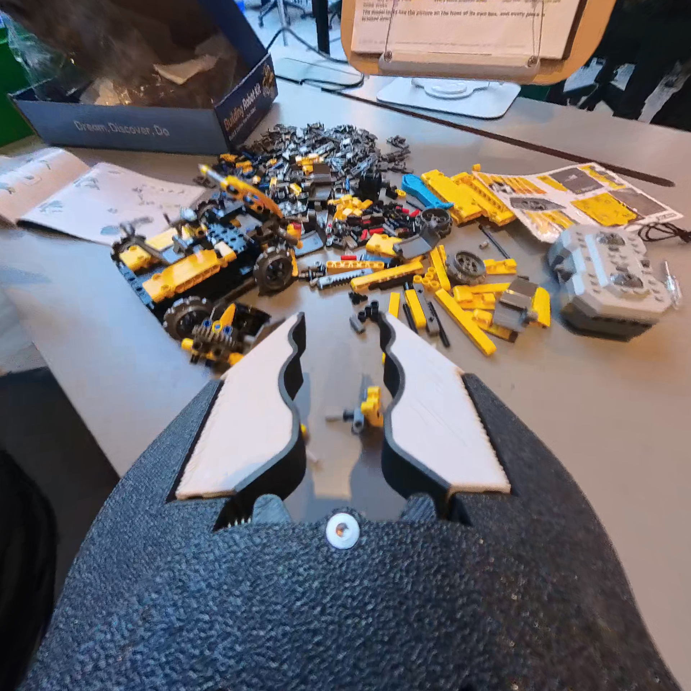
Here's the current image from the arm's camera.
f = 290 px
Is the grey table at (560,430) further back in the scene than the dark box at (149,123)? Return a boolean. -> false
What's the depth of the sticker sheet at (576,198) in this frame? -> 0.336 metres.
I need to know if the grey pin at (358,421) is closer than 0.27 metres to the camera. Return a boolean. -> true
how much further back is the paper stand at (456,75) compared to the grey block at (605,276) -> I'd say 0.192 metres.
